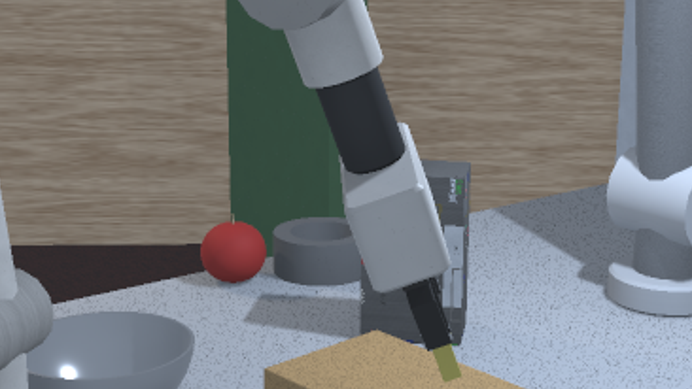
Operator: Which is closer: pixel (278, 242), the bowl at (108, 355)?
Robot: The bowl at (108, 355), by the look of it.
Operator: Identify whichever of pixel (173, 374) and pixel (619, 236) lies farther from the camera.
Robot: Pixel (619, 236) is the farther one.
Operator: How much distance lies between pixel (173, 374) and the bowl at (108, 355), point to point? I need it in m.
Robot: approx 0.13 m
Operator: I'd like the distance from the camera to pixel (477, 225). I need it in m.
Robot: Around 1.72 m.
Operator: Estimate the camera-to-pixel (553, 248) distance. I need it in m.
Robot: Roughly 1.62 m.
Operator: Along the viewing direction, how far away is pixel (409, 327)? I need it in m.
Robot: Roughly 1.32 m from the viewpoint.
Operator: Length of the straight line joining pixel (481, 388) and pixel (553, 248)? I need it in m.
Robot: It's about 0.56 m.
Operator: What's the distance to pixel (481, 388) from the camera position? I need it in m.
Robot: The depth is 1.09 m.
